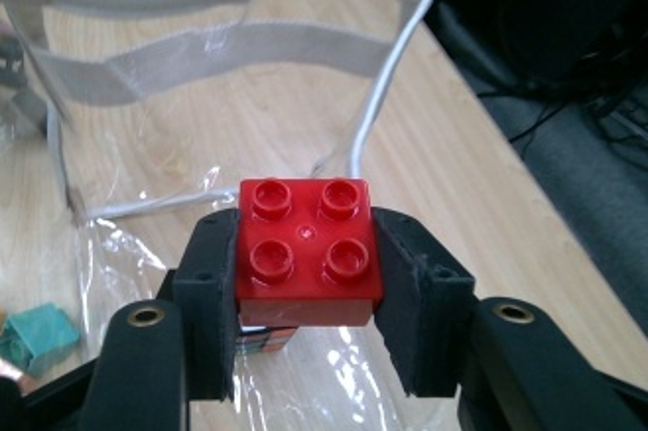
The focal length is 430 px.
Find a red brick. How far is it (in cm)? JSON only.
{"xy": [306, 252], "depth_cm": 9.5}
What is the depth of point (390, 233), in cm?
8.8
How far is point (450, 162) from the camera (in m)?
0.417
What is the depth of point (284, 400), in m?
0.283
